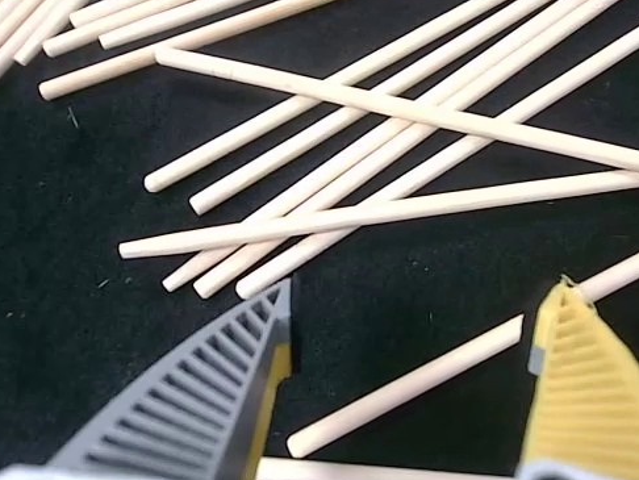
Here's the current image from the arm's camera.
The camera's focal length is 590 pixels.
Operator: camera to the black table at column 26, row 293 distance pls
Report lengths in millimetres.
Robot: 174 millimetres
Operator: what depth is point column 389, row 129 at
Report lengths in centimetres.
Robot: 17.7 centimetres
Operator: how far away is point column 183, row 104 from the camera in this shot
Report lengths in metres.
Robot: 0.185 metres
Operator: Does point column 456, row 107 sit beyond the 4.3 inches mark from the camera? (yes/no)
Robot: Yes
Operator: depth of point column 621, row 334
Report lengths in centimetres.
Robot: 16.2 centimetres
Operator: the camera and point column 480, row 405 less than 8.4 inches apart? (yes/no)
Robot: Yes
